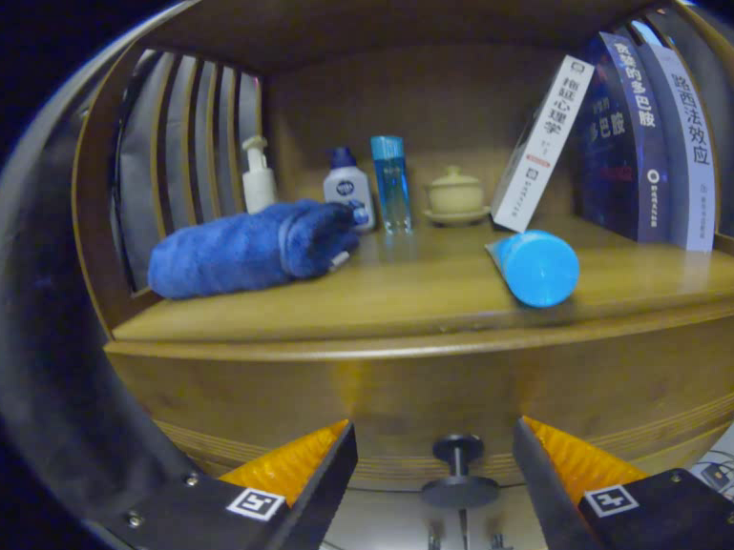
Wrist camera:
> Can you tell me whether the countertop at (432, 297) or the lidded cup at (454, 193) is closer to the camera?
The countertop
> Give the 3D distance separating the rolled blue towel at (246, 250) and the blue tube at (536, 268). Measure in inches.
Around 7.3 in
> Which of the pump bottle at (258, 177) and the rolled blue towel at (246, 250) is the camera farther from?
The pump bottle
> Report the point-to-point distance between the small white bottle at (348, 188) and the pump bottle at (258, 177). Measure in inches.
Around 5.1 in
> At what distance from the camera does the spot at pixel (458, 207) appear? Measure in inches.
Around 13.6 in
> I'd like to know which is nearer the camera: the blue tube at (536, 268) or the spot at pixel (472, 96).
The blue tube at (536, 268)
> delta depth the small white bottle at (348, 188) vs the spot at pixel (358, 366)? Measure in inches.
Around 10.8 in
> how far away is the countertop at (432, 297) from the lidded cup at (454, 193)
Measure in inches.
Around 9.3 in
